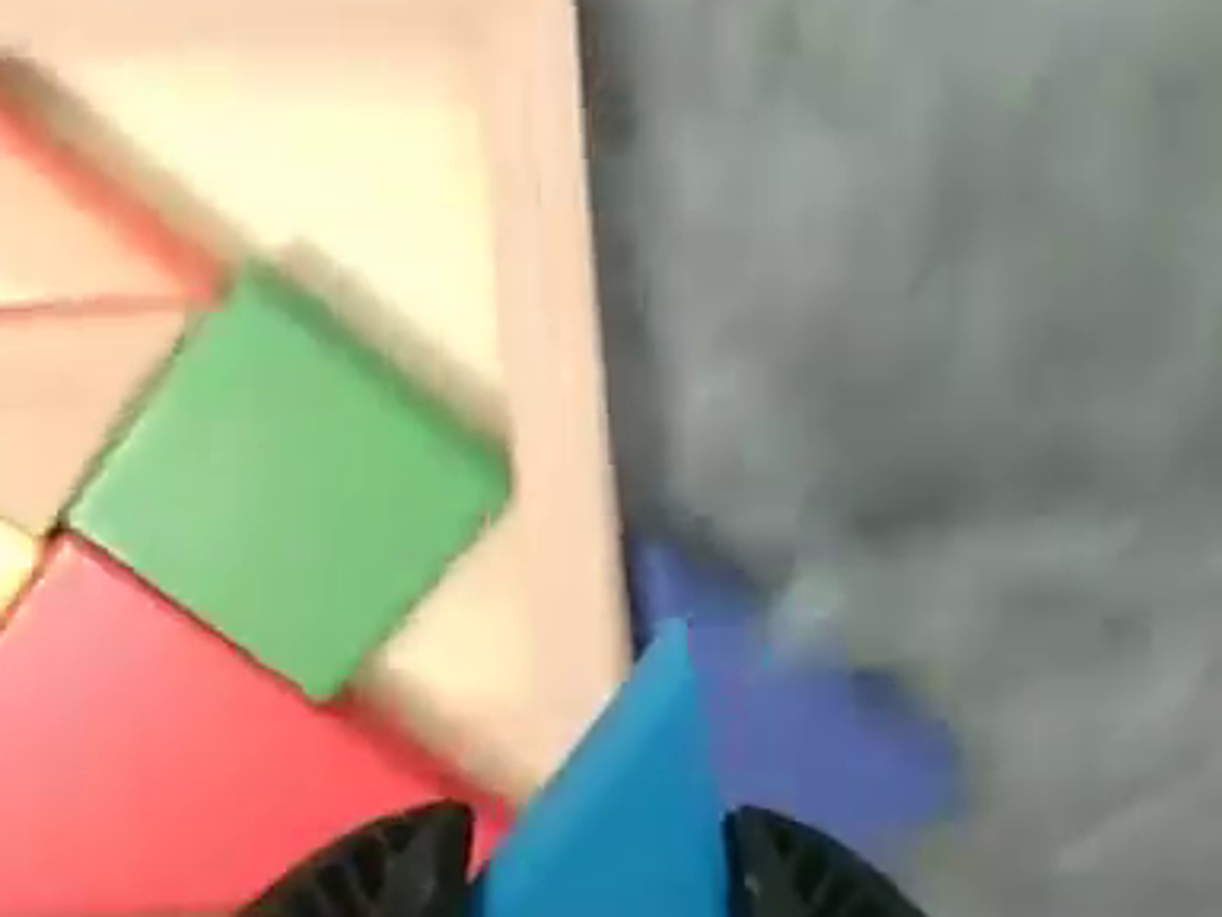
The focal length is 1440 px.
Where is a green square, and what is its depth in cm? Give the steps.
Location: (287, 485)
Endpoints: (151, 383), (427, 588)
Size in the image = √((427 - 151)² + (588 - 383)²) = 344 px
True size ≈ 3.9 cm
Distance from the camera = focal length × true size / size in the image = 1440 × 3.9 / 344 = 16.3 cm
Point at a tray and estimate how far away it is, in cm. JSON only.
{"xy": [542, 237], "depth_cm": 16.0}
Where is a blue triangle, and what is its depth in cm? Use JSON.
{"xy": [628, 874], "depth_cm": 12.1}
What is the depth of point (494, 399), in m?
0.17
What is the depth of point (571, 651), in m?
0.18
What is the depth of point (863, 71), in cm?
16.1
